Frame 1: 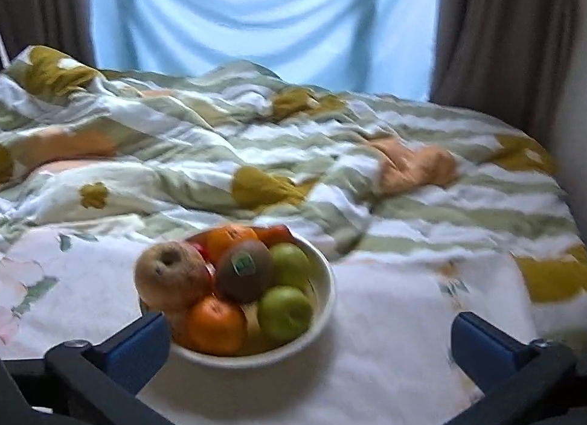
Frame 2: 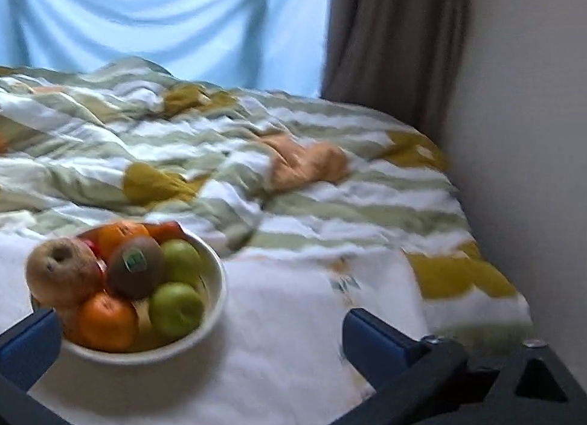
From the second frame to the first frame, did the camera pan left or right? left
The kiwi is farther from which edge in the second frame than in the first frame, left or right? right
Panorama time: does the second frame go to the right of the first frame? yes
